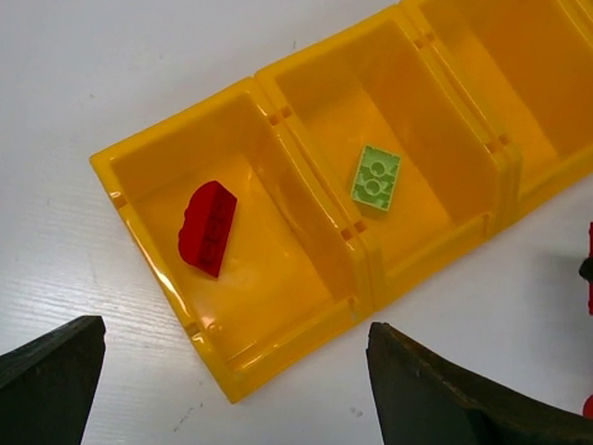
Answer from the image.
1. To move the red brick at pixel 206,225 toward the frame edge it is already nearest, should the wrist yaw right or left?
right
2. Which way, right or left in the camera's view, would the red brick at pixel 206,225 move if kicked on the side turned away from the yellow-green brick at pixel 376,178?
right
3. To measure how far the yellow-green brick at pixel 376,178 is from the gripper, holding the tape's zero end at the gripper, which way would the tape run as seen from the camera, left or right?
right
